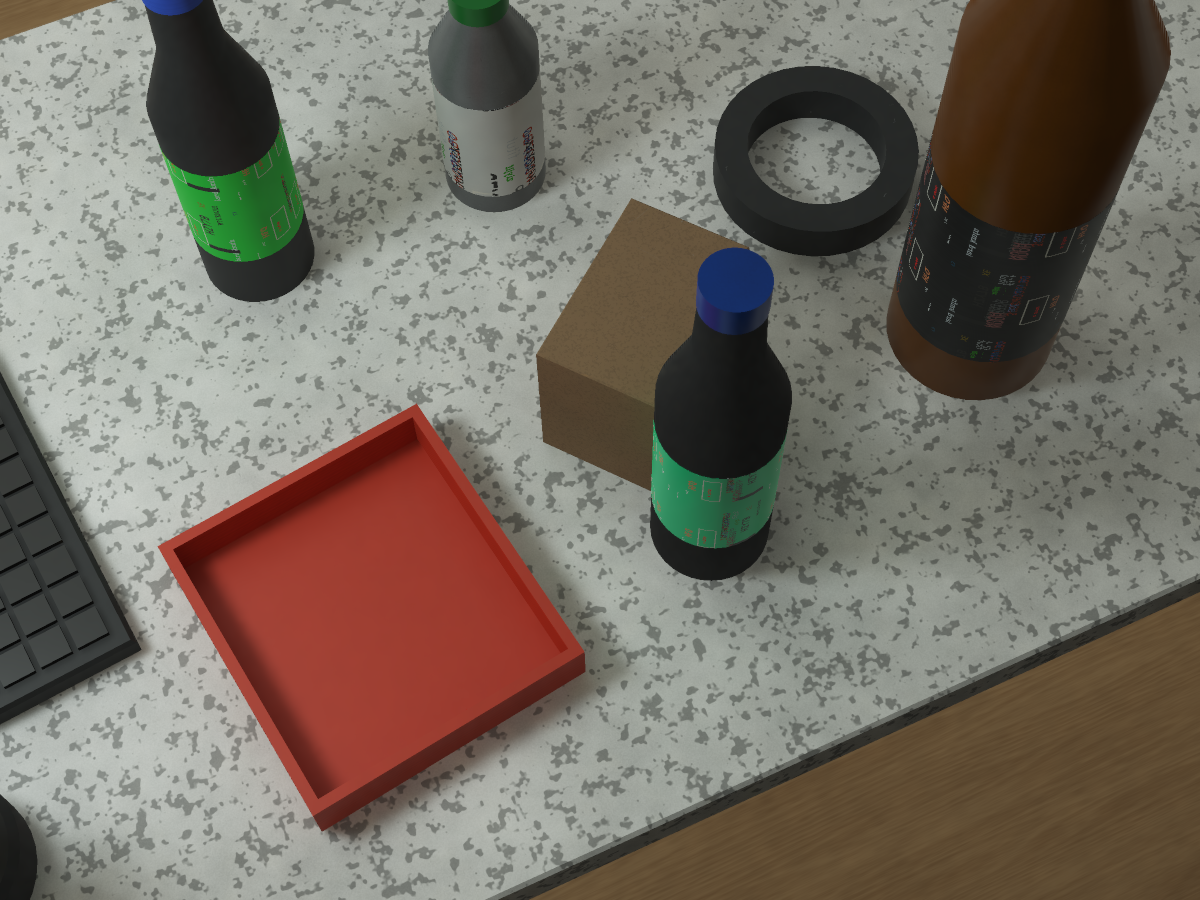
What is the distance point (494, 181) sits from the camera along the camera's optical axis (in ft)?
3.202

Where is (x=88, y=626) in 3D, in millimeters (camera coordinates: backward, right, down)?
(-874, -247, 85)

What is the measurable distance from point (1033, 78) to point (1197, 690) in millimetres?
1247

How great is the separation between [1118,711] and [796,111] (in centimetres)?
100.9

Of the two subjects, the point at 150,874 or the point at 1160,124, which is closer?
the point at 150,874

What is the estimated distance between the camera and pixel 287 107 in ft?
3.399

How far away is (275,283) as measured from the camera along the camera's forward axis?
0.966 meters

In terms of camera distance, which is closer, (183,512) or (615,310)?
(615,310)

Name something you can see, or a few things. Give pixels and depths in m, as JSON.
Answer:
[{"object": "bottle", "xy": [720, 425], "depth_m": 0.766}]

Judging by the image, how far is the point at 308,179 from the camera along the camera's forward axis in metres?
1.013

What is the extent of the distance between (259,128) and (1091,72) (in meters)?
0.385

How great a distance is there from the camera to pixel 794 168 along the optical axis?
1013 mm

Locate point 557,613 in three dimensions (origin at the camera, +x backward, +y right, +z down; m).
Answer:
(-0.864, -0.020, 0.078)

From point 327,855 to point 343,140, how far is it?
0.408 meters

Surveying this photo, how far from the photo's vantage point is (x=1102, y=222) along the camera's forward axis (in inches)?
32.62

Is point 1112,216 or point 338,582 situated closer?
point 338,582

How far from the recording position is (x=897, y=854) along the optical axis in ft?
5.776

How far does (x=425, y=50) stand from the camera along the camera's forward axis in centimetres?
105.4
